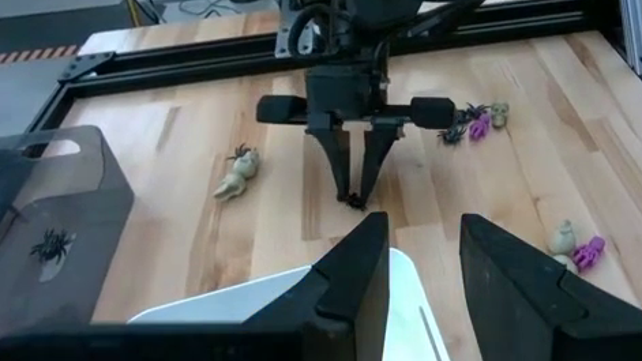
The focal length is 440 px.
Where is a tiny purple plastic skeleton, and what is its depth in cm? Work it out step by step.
Pixel: (586, 255)
Opposite edges: (574, 262), (605, 244)
Apparent span = sqrt((605 - 574)**2 + (262 - 244)**2) = 36 px
Real span ~ 3.1 cm
Depth = focal length * real span / apparent span = 440 * 3.1 / 36 = 37.9 cm
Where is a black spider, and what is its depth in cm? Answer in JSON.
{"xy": [49, 251], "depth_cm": 41.2}
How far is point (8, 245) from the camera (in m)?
0.426
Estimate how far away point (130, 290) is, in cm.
38.2
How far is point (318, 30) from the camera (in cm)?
59.4
